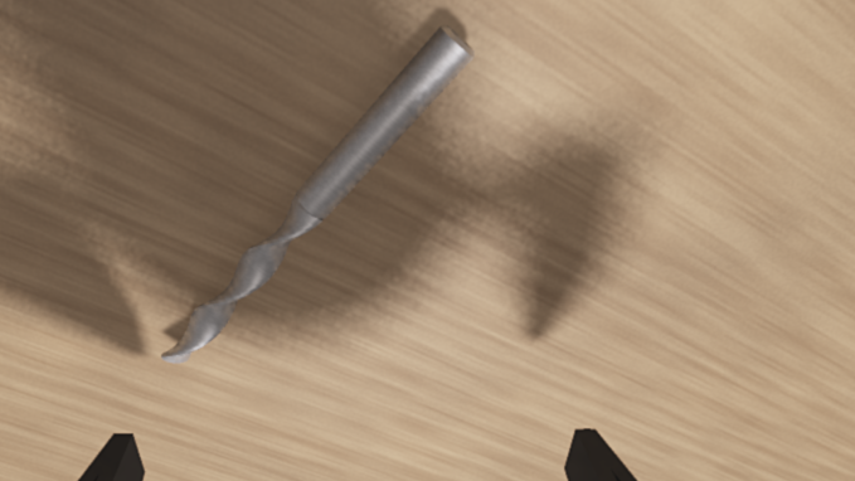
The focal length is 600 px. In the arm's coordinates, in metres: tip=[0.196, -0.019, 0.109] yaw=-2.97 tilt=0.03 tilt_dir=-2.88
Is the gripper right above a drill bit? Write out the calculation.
Drill bit: pixel (335, 179)
Spot straight below the gripper: (348, 359)
Error right in the image ~ -0.002 m
Error up in the image ~ 0.058 m
Image right, in the arm's axes = (cos(yaw), sin(yaw)) = (cos(-2.97), sin(-2.97)) = (-0.985, -0.171)
Image up, in the arm's axes = (-sin(yaw), cos(yaw)) = (0.171, -0.985)
Move = error right * image right + error up * image up = -0.002 * (-0.985, -0.171) + 0.058 * (0.171, -0.985) = (0.012, -0.057) m
Goal = tip + move = (0.196, -0.019) + (0.012, -0.057) = (0.208, -0.076) m
Length of the move = sqrt(0.012**2 + (-0.057)**2) = 0.058 m
Lined up (within 0.02 m)? 0.058 >= 0.02, so no
